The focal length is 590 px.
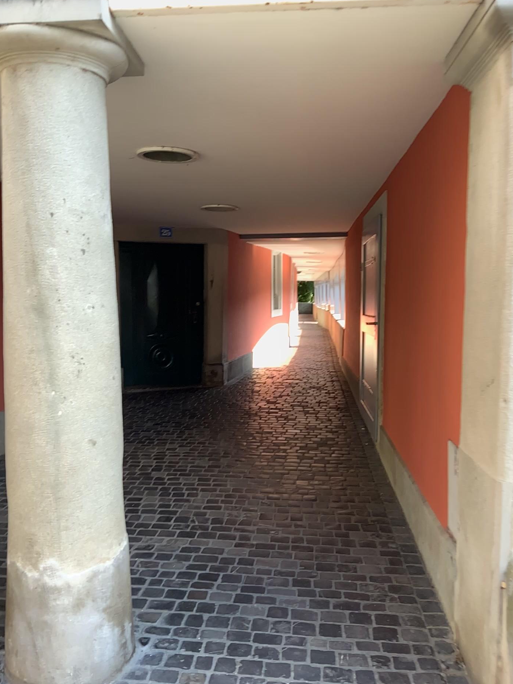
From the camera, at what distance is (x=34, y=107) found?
6.08ft

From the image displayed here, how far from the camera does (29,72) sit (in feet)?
6.06

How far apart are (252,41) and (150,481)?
2897 millimetres

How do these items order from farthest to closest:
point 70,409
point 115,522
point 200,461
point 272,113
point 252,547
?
point 200,461 → point 252,547 → point 272,113 → point 115,522 → point 70,409

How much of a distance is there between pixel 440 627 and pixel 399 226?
7.96 ft

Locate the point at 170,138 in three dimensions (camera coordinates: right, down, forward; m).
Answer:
(-0.48, -1.12, 3.23)

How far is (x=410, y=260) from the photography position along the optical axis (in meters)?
3.53

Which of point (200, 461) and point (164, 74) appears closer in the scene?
point (164, 74)

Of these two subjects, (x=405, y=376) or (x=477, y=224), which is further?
(x=405, y=376)

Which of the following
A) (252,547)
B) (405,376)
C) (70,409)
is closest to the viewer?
(70,409)

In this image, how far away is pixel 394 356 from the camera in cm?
409

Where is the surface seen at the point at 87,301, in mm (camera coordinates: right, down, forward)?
(-561, -134, 1946)

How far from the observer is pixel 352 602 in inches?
99.4

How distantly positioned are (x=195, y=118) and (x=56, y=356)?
152cm

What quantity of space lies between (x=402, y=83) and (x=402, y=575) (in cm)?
218

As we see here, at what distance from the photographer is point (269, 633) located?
7.57 ft

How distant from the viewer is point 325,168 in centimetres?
405

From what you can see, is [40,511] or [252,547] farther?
[252,547]

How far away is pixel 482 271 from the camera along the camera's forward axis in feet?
6.37

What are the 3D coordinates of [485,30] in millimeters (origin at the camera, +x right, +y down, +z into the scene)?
(707, -962, 1809)

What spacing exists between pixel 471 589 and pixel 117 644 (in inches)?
49.0

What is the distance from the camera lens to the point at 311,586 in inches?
105

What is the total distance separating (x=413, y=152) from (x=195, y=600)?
260 cm
